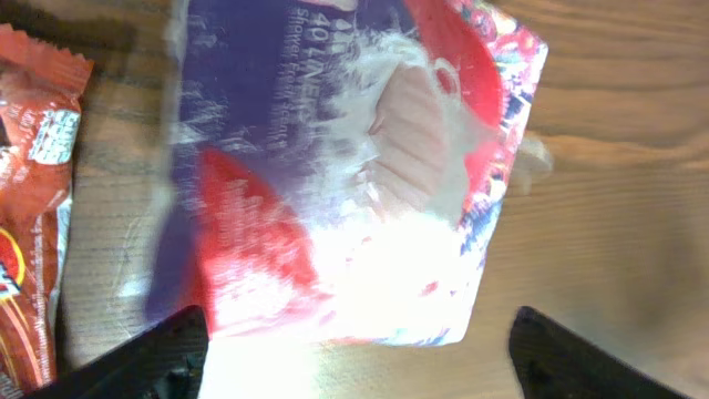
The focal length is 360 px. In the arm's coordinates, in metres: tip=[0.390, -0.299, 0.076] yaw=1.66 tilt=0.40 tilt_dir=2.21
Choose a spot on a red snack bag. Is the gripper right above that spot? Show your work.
Red snack bag: pixel (45, 73)
Spot straight below the gripper: (333, 293)
Offset right in the picture ≈ -0.076 m
Offset up in the picture ≈ 0.066 m
Picture right, in the arm's axes = (cos(yaw), sin(yaw)) = (cos(1.66), sin(1.66)) = (-0.089, 0.996)
Picture up, in the arm's axes = (-sin(yaw), cos(yaw)) = (-0.996, -0.089)
Move = offset right · picture right + offset up · picture up = -0.076 · (-0.089, 0.996) + 0.066 · (-0.996, -0.089) = (-0.059, -0.082) m
New position = tip + move = (0.390, -0.299) + (-0.059, -0.082) = (0.331, -0.381) m
Length of the move = √((-0.059)² + (-0.082)²) = 0.101 m
Lined up (within 0.02 m)? 0.101 ≥ 0.02, so no
